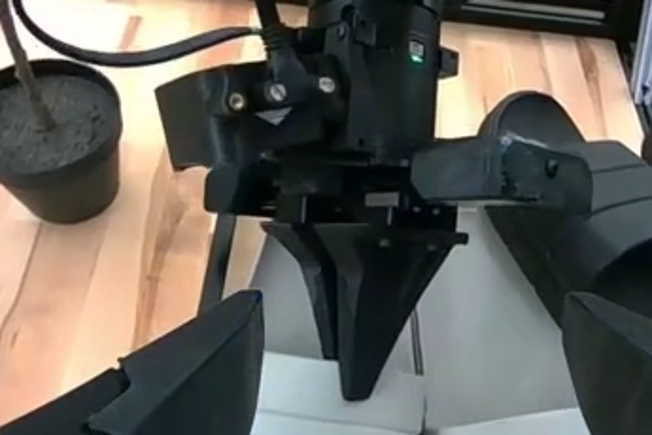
> Would shoving the black slide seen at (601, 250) leftward bring it closer to the middle of the picture?
yes
> Starting at the middle of the photo, does the path to the black slide head away from or towards the left border?
away from
